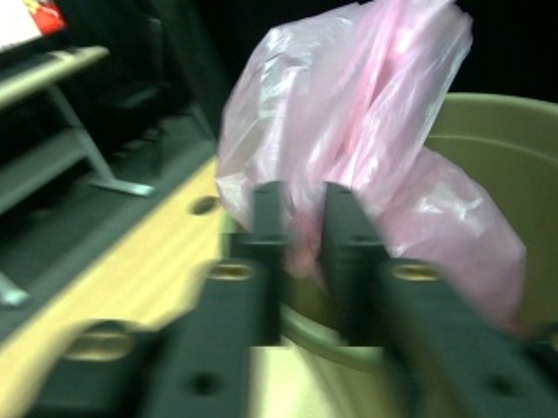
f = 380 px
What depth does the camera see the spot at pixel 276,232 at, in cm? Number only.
8.9
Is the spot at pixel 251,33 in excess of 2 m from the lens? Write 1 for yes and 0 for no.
0
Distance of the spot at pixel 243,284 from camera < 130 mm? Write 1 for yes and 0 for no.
1
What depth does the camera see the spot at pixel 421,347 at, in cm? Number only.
6.1
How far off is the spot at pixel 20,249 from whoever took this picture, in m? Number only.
1.888
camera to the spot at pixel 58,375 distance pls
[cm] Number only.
5.2
